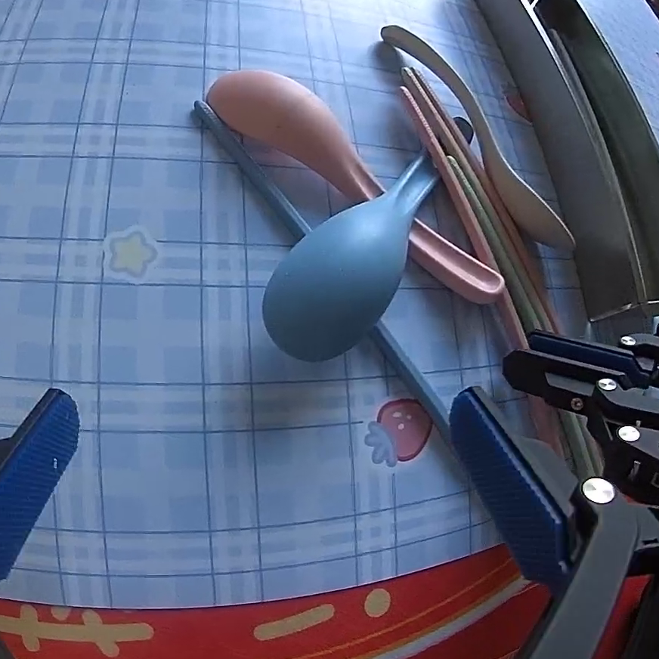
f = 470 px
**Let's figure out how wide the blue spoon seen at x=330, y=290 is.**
Approx. 33 millimetres

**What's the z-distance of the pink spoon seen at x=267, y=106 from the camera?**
Approx. 173 millimetres

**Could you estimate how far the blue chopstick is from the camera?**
Approx. 181 millimetres

